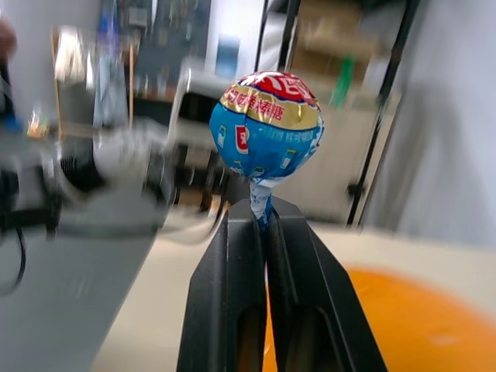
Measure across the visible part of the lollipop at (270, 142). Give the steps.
Physical size ≈ 2.9 cm
Edge pixels: (227, 167), (322, 114)
Apparent size = √((322 − 227)² + (167 − 114)²) = 109 px
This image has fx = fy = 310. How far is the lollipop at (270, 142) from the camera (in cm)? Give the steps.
Distance = focal length × physical size ÷ apparent size = 310 × 2.9 ÷ 109 = 8.2 cm
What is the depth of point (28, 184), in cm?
30.2
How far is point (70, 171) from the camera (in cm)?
31.5
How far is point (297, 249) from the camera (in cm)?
7.1
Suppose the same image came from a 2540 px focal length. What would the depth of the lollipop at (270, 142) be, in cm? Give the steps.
Distance = focal length × physical size ÷ apparent size = 2540 × 2.9 ÷ 109 = 67.6 cm
